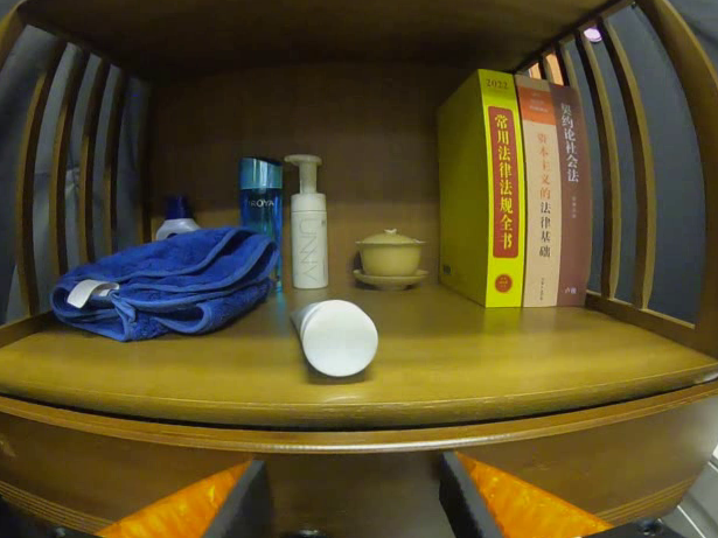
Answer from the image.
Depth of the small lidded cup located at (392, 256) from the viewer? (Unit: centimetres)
42.5 centimetres

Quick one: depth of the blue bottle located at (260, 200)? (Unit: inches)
16.8 inches

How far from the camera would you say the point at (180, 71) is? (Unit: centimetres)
42.6 centimetres

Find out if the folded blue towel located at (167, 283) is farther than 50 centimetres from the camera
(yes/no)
no

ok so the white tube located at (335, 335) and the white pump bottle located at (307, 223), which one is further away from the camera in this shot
the white pump bottle

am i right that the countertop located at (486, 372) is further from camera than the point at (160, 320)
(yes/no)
no

